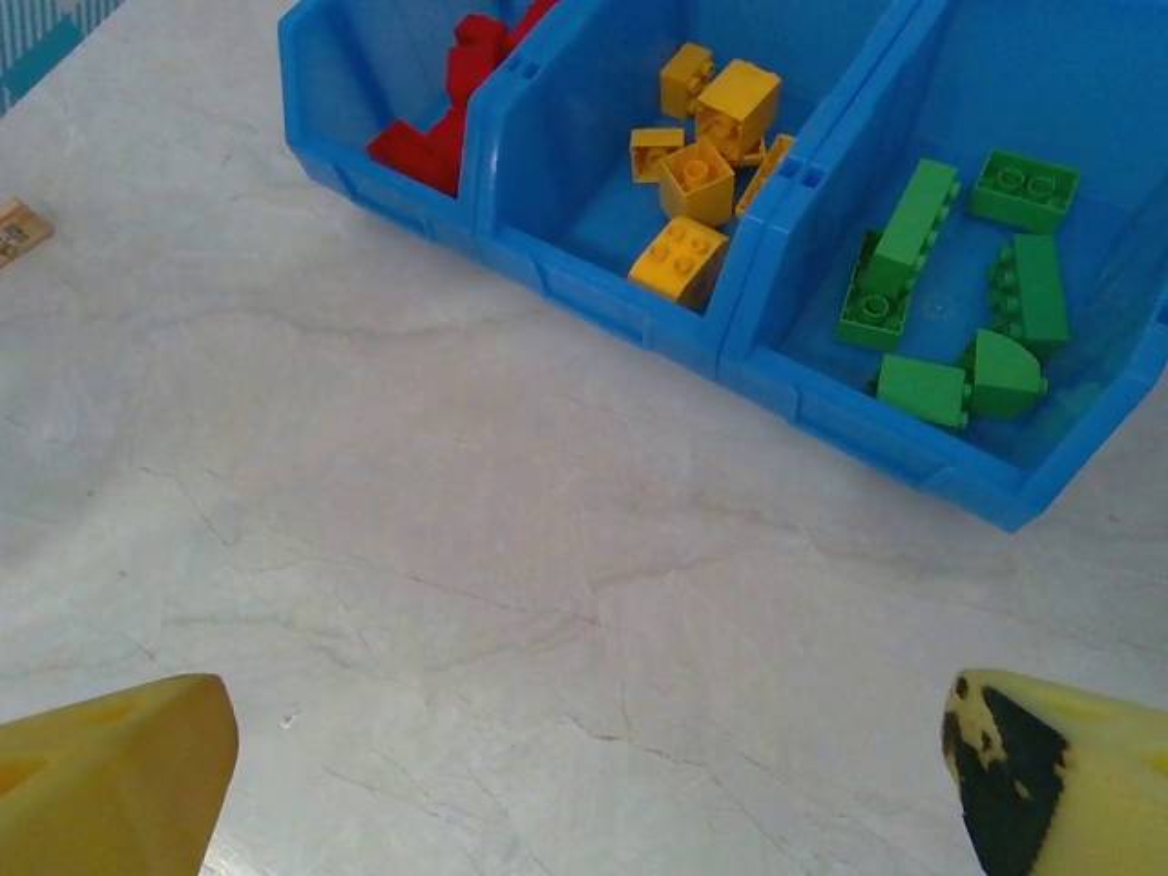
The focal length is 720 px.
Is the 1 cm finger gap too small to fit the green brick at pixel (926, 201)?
Yep.
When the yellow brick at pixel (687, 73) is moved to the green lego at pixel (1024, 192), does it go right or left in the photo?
Right.
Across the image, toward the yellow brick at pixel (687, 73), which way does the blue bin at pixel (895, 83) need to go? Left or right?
Left.
